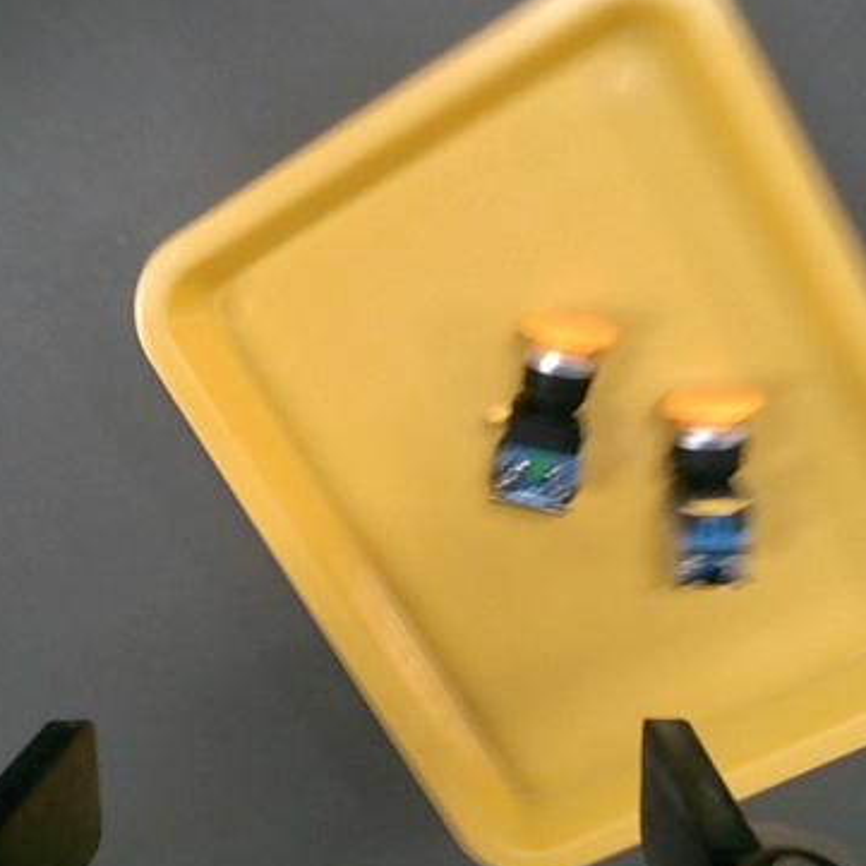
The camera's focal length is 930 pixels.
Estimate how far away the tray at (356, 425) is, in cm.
39.0
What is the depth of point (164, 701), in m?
0.464
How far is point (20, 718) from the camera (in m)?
0.475
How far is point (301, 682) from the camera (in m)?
0.453
